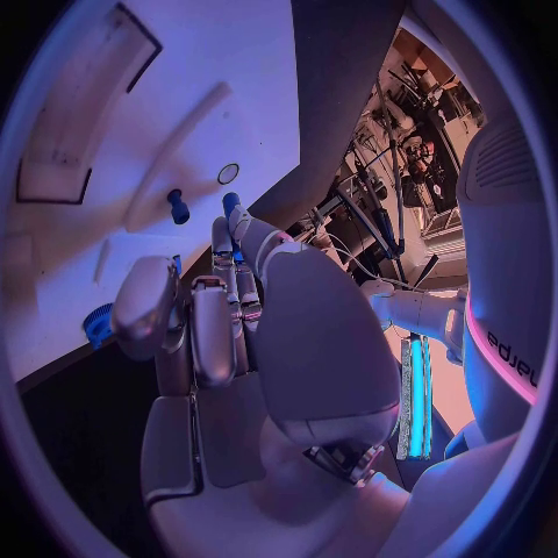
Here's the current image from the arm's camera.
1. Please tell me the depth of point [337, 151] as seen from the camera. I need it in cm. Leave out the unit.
26
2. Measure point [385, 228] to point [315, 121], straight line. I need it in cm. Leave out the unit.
58
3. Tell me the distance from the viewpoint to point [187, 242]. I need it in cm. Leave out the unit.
18
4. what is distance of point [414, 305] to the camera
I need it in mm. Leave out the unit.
315
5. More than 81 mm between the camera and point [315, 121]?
Yes.
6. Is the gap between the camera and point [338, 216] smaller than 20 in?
No.
